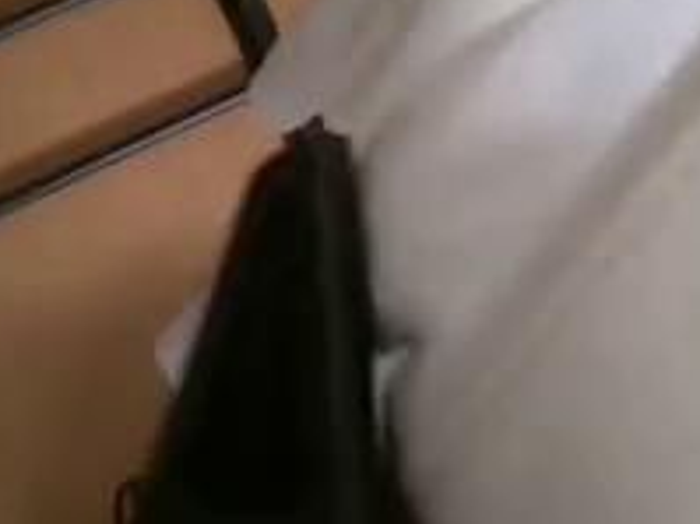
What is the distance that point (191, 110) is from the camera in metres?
1.17

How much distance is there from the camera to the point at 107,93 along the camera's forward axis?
3.823 feet

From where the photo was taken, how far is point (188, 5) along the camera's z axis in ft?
3.90

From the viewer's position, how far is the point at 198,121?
3.840ft

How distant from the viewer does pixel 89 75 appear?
116.4cm

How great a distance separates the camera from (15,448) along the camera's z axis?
1.12m

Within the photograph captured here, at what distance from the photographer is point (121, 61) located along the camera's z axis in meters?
1.17

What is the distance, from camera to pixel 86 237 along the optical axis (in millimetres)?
1150

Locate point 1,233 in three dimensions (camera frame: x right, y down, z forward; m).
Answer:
(-0.351, -0.030, 1.137)

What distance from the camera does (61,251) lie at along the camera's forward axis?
114.4 centimetres
